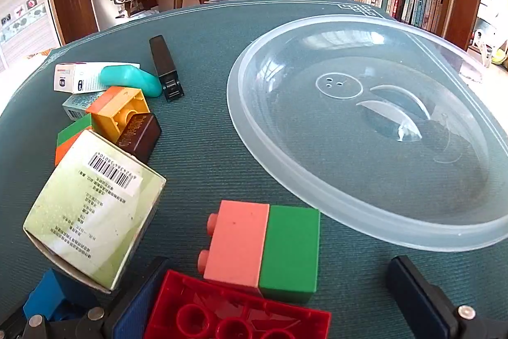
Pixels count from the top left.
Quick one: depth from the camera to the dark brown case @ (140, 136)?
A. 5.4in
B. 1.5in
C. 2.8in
A.
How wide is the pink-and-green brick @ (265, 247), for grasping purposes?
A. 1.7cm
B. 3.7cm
B.
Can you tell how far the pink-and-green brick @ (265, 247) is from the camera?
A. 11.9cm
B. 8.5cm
B.
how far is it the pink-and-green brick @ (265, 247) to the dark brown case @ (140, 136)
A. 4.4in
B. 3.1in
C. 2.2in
A.
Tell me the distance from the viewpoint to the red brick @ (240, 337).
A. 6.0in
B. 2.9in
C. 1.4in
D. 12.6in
B.
